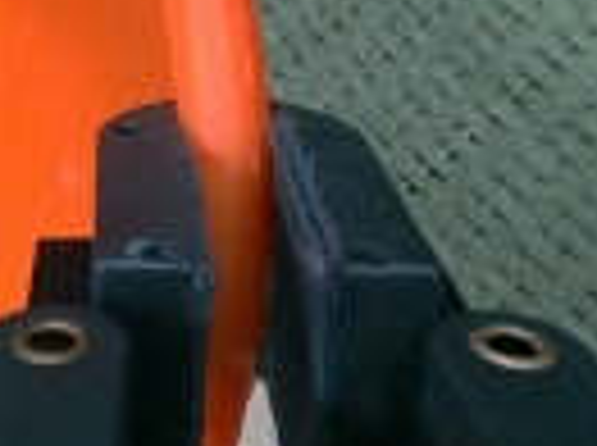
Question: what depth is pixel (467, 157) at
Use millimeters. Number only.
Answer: 382

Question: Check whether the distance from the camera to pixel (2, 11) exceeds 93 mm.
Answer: yes

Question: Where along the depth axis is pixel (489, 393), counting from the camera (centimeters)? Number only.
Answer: 6.8

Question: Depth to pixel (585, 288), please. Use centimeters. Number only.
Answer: 35.8

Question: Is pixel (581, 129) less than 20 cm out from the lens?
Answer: no

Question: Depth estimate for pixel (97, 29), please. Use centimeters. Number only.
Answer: 17.5

